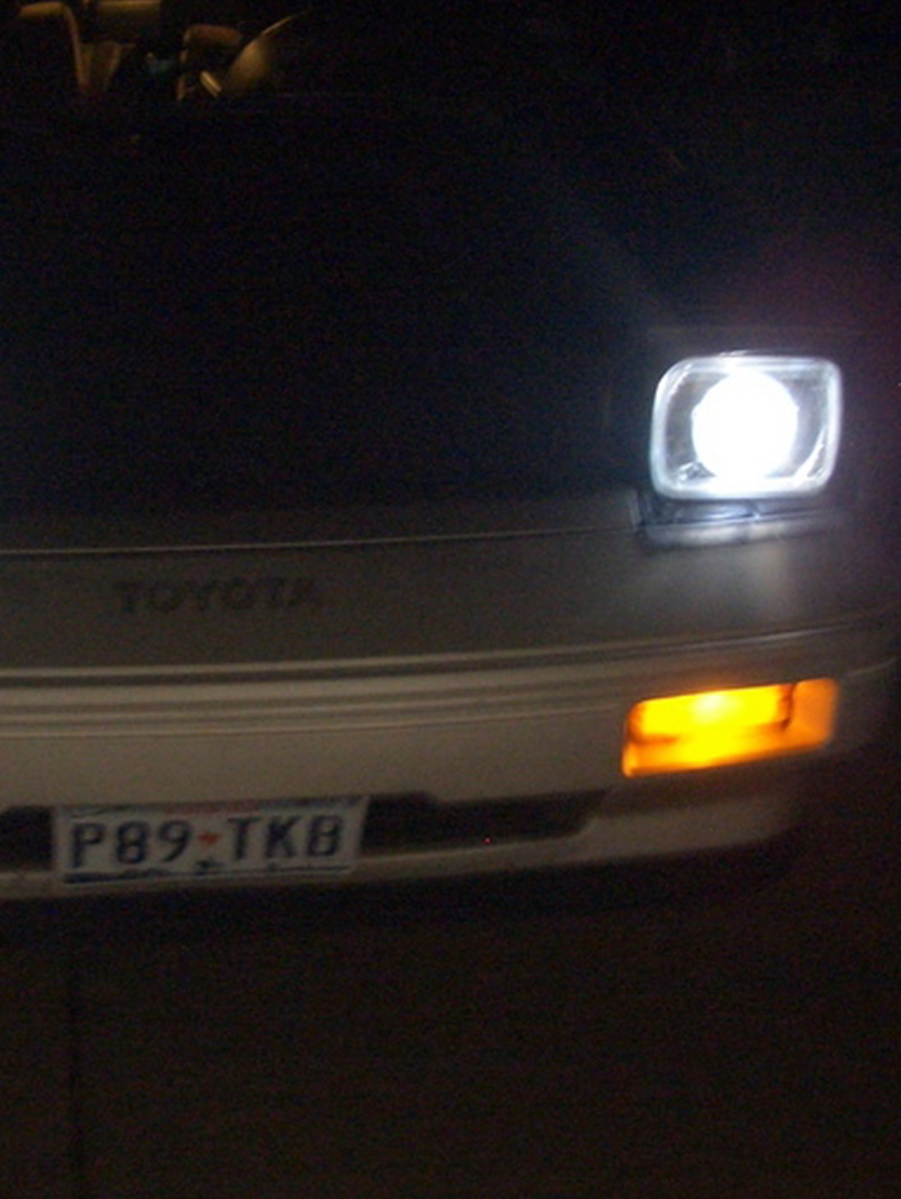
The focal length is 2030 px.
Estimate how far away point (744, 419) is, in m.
2.102
